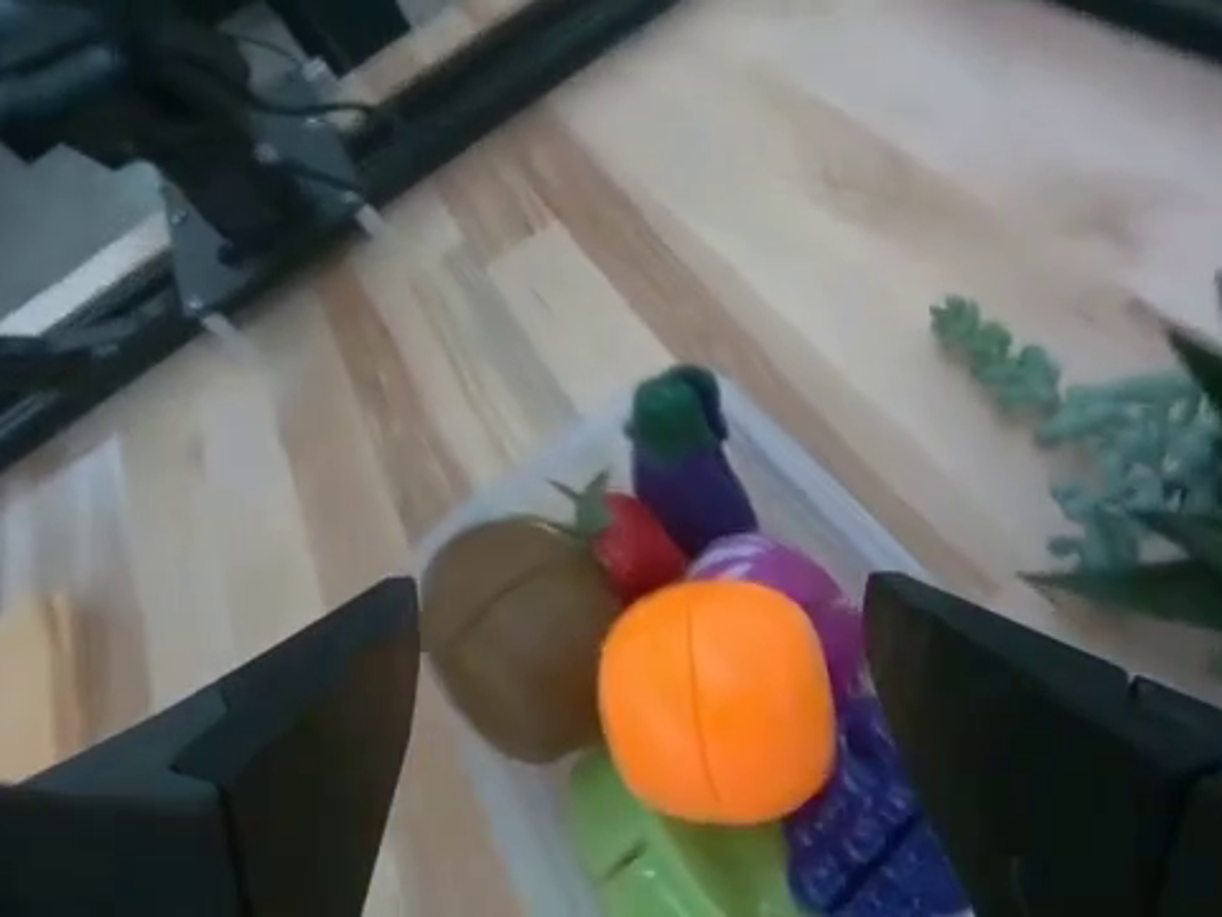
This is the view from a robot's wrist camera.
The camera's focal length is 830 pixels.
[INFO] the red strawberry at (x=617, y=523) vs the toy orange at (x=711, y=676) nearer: the toy orange
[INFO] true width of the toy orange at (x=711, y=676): 1.9 inches
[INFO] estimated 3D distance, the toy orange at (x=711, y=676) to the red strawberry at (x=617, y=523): 2.9 inches
